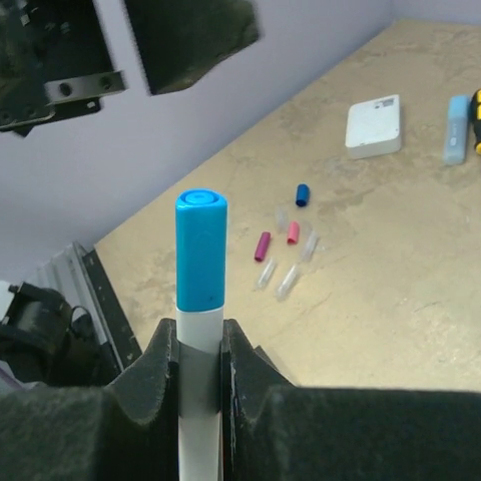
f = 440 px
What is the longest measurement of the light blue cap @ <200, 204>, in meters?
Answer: I'd guess 0.031 m.
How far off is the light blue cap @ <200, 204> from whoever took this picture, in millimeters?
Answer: The depth is 100 mm.
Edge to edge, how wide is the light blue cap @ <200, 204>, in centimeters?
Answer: Roughly 1.2 cm.
